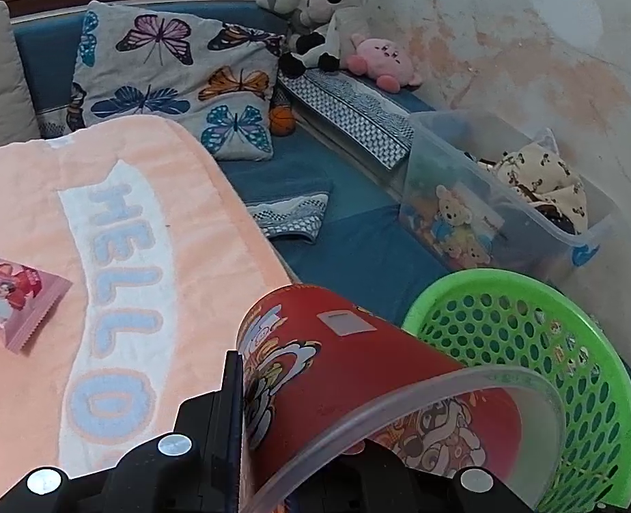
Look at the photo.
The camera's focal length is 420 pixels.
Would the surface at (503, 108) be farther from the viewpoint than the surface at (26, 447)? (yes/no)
yes
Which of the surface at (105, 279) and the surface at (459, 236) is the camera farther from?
surface at (459, 236)
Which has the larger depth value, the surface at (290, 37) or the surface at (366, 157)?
surface at (290, 37)
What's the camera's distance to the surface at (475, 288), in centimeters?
38.3
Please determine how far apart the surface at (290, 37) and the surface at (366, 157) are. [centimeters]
53.1
